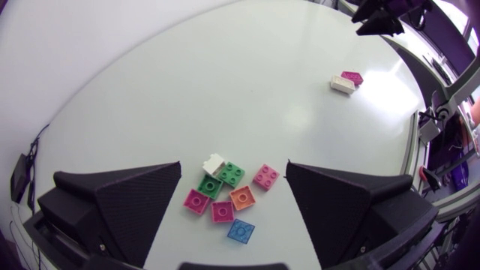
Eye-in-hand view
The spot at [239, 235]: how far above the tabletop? About 0.8 inches.
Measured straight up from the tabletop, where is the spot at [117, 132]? About 0.0 inches.
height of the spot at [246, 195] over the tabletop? About 0.8 inches.
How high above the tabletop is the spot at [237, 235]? About 0.8 inches.
